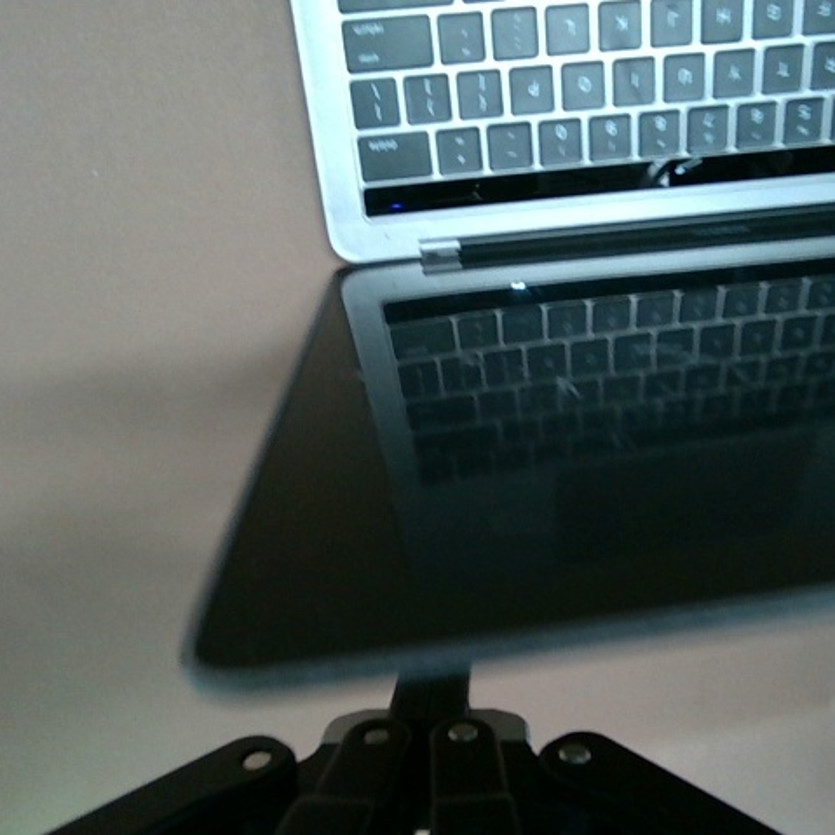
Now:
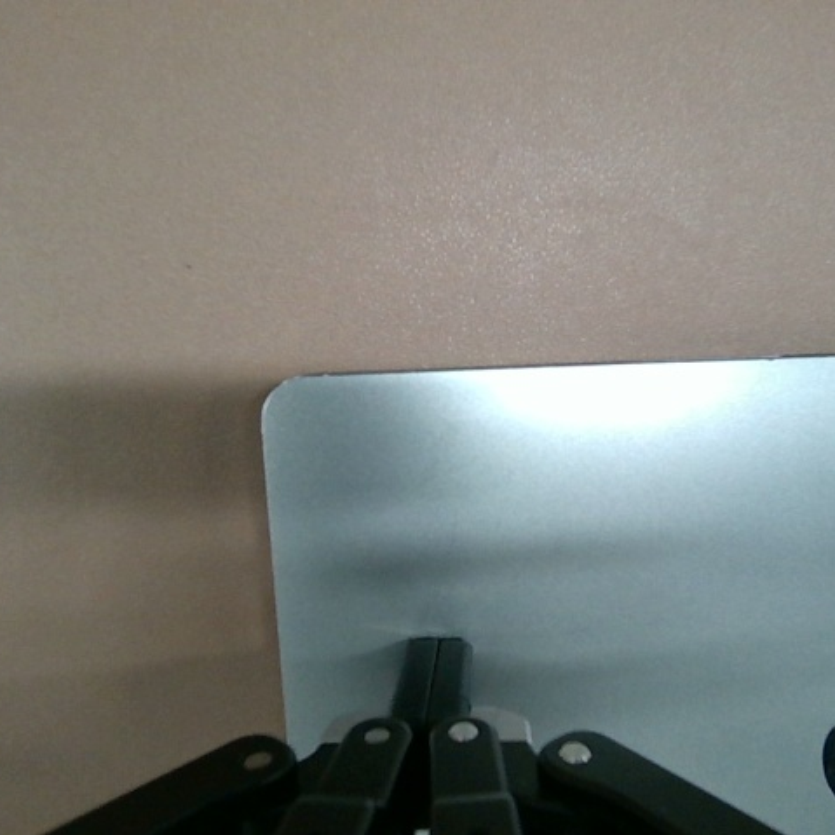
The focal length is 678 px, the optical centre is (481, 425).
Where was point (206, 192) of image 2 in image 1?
out of view
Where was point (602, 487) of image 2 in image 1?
out of view
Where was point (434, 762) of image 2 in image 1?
on the gripper
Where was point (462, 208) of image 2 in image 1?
out of view
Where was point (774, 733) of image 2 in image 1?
out of view
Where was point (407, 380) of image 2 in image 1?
out of view
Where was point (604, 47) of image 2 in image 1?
out of view
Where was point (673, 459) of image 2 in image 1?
out of view
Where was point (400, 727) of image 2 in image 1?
on the gripper
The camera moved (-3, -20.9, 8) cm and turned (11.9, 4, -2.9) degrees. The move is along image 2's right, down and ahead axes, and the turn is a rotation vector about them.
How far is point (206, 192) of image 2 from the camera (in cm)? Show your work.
Same point in image 1: out of view, so can't triangulate
Depth by eye ≈ 14.8 cm
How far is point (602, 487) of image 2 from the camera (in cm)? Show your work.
Same point in image 1: out of view, so can't triangulate
Depth by eye ≈ 16.6 cm
